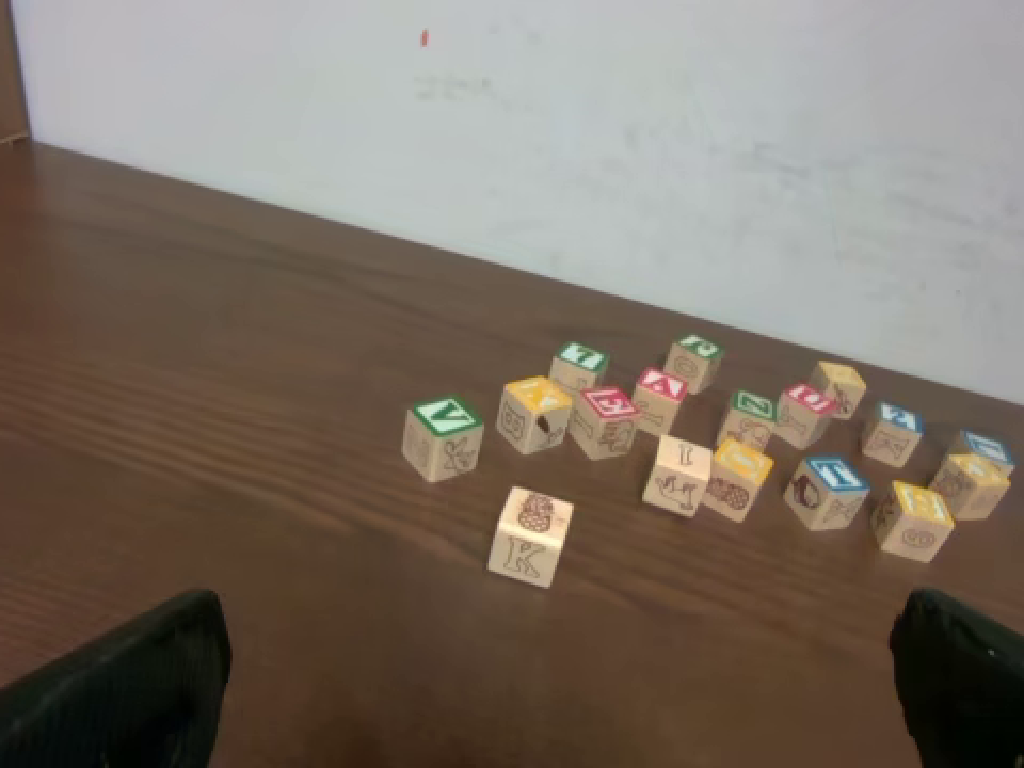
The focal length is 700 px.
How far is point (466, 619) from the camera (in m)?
0.293
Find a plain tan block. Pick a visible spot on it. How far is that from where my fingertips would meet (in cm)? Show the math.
Where the fingertips would meet: at (548, 629), depth ≈ 9.5 cm
Plain tan block: at (681, 476), depth ≈ 36.8 cm
Ahead = object depth − fingertip depth = 36.8 − 9.5 = 27.3 cm
Right of the fingertips ≈ 6.8 cm
Down from the fingertips ≈ 1.5 cm
Straight-line distance = √(ahead² + right² + down²) = √(27.3² + 6.8² + 1.5²) = 28.2 cm
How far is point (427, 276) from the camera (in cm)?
56.6
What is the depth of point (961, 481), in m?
0.436
